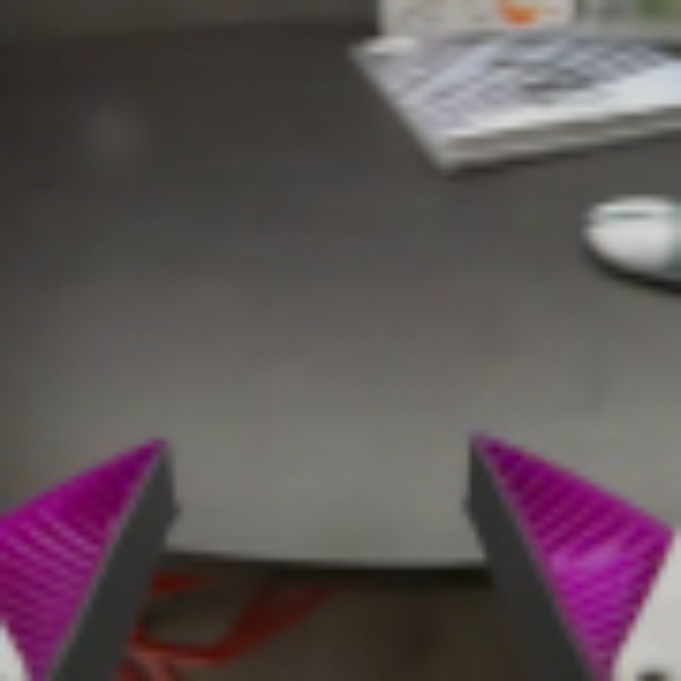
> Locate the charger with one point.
not in the image
> Give the pixel coordinates of the small pale mouse.
x=677, y=245
> Is there a dark table in this image?
yes
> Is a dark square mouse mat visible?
no
